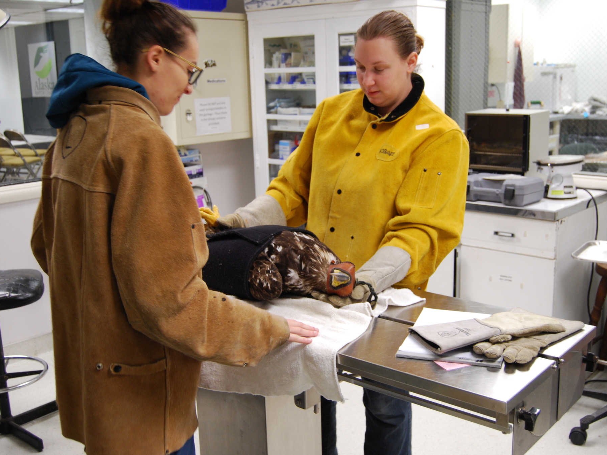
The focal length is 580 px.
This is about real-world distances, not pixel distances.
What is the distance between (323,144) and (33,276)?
1.67 meters

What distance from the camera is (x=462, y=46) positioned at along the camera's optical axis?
3687 mm

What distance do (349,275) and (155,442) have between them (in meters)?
0.61

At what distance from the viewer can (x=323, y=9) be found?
3548 millimetres

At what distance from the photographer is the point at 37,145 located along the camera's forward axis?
3.65 meters

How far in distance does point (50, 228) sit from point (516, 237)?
244 centimetres

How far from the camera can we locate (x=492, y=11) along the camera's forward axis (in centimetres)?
379

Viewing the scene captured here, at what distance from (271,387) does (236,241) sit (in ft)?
1.23

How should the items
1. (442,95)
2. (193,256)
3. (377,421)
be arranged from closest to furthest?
(193,256)
(377,421)
(442,95)

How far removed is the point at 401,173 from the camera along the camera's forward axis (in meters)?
1.73

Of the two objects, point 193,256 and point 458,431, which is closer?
point 193,256

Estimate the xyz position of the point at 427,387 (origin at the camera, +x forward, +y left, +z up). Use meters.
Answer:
(1.22, -0.26, -0.34)

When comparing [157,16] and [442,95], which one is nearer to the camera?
[157,16]

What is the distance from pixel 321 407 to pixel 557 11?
9.68 ft

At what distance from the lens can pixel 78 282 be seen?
1.12 metres

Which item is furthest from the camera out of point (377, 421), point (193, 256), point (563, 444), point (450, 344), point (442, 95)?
point (442, 95)

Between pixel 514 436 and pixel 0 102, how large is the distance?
3.45 metres

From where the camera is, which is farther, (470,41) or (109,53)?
(470,41)

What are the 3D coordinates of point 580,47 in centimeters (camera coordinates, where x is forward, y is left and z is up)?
(352, -169, 110)

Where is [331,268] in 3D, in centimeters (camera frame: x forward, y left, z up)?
(151, -7, -11)

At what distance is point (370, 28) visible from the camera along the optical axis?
1724 mm

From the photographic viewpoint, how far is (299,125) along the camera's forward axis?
394 cm

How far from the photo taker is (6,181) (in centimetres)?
349
